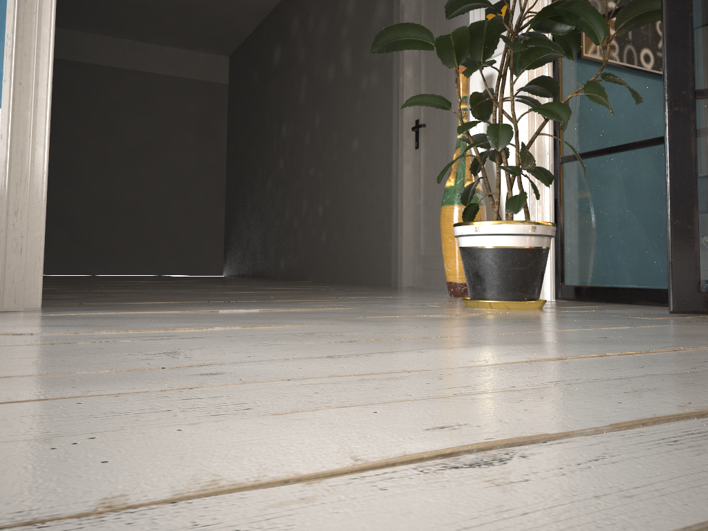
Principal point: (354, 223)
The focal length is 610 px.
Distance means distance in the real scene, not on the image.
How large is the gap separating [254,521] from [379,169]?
4222 mm

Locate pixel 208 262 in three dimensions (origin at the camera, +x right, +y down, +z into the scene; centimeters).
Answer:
(-193, 51, 812)

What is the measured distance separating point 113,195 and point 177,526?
7.88 meters

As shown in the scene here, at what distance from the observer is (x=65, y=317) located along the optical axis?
1.53 m

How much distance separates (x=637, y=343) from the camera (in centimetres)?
111

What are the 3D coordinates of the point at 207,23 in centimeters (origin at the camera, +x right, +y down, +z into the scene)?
(-174, -237, 726)

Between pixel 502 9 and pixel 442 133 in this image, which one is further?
pixel 442 133

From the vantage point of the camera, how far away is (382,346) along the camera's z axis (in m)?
1.04

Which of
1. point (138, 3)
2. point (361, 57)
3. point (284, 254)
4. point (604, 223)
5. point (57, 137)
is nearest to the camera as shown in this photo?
point (604, 223)

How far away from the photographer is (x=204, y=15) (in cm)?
702

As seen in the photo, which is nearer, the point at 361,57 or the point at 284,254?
the point at 361,57

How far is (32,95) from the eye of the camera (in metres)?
1.87

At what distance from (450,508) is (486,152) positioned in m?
2.05

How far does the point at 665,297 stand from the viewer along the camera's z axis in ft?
7.54

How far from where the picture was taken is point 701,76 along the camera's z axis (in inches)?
71.5

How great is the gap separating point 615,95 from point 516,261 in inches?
39.5

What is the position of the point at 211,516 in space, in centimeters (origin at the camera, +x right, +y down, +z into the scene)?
(-8, 16, 33)

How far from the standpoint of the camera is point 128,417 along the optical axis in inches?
21.1

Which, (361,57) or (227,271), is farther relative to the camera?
(227,271)

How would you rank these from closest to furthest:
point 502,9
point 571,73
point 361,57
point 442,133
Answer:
1. point 571,73
2. point 502,9
3. point 442,133
4. point 361,57

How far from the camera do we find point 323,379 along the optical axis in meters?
0.72

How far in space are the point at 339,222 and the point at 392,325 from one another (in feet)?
12.0

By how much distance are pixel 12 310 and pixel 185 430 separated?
1.46 metres
